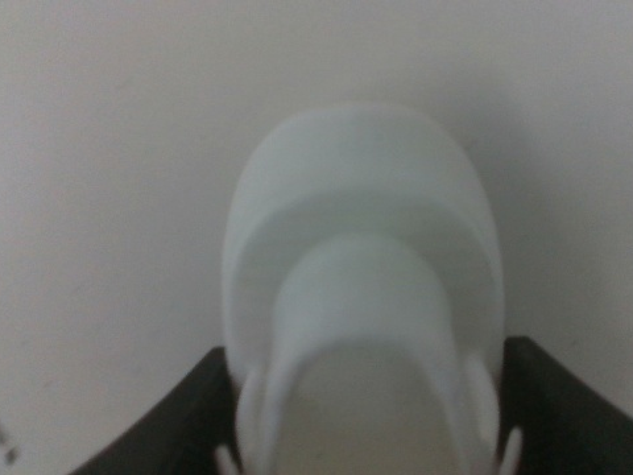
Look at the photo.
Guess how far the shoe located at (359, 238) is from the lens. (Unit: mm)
Close to 108mm.

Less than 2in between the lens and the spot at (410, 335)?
No

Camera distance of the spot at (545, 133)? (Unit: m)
Its depth is about 0.113m.

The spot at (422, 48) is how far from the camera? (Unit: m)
Around 0.108m.

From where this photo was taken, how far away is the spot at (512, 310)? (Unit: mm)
About 127mm.

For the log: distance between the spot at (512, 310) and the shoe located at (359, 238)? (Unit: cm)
About 4.2cm.

